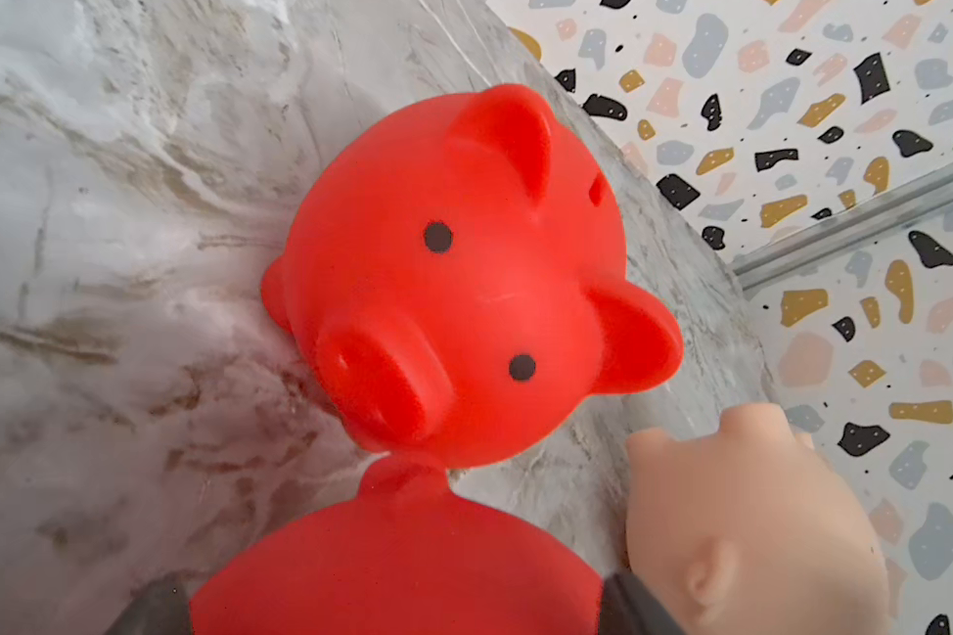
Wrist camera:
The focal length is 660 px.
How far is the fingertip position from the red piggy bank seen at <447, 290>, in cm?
Around 7.6 centimetres.
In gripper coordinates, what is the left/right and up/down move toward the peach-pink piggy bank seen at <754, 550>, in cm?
14.0 centimetres to the right, 13.4 centimetres down.
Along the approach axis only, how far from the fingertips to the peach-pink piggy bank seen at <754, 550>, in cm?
Around 11.9 centimetres.
